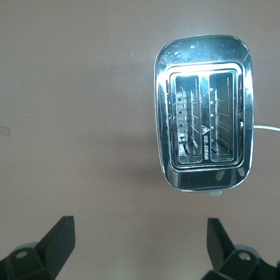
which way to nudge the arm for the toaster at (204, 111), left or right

right

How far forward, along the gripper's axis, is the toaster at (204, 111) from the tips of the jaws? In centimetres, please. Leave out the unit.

20.8

